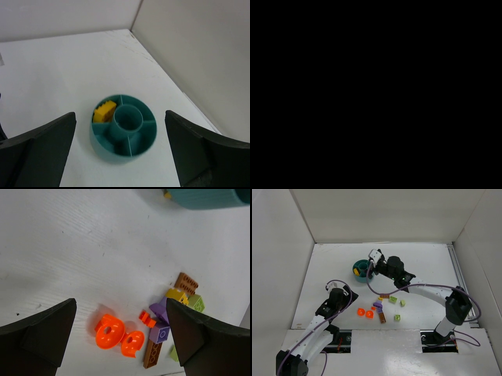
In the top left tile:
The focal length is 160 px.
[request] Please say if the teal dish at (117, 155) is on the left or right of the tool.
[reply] Left
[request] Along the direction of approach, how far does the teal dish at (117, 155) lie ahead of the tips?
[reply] Approx. 1.6 centimeters
